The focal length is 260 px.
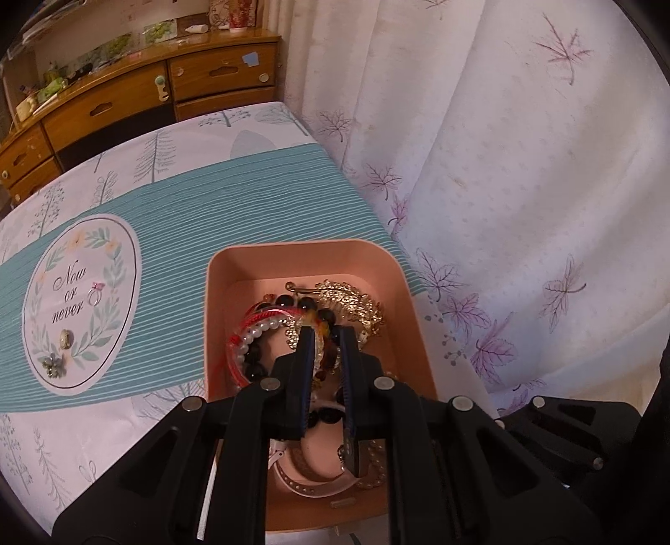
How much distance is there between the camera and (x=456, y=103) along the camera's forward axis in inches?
8.49

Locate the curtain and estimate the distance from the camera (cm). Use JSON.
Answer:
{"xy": [524, 168], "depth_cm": 18.7}

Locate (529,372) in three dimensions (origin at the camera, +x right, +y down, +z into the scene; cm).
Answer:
(25.4, 13.8, 22.7)

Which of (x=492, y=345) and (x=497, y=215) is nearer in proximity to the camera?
(x=497, y=215)

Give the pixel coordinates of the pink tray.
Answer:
(260, 302)

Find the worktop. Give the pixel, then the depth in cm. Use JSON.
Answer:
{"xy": [251, 201], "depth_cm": 24.5}

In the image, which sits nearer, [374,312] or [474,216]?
[374,312]

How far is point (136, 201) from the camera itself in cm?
22.7

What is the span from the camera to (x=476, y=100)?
19.1 cm

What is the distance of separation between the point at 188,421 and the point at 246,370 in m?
0.100

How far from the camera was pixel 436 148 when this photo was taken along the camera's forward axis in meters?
0.267

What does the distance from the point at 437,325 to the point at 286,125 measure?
325 mm

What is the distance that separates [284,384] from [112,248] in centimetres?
24.0

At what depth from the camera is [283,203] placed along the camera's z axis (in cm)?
25.0

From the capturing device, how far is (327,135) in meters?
0.582

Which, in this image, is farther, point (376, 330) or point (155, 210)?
point (155, 210)

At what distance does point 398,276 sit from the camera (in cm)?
17.3

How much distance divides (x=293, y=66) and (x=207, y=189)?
545mm

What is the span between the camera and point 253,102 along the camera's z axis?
0.708m

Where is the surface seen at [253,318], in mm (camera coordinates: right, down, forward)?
(-48, 36, 160)
